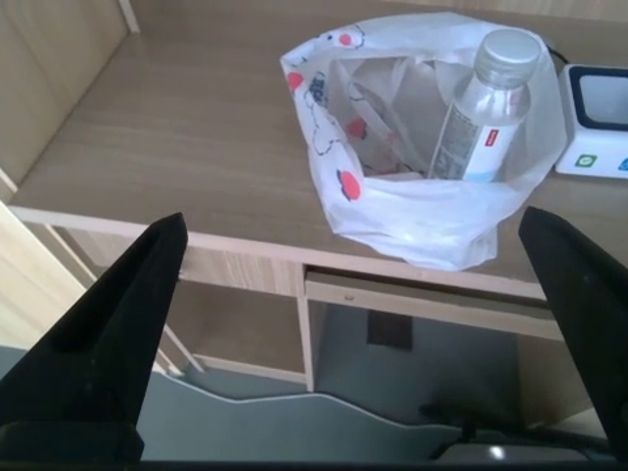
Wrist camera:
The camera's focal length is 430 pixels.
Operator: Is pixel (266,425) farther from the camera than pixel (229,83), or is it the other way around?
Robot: pixel (266,425)
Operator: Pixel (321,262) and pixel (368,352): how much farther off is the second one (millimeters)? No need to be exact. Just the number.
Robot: 665
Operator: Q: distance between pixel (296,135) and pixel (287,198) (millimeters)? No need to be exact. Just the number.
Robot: 99
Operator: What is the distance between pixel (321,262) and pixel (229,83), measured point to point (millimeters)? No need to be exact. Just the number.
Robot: 296
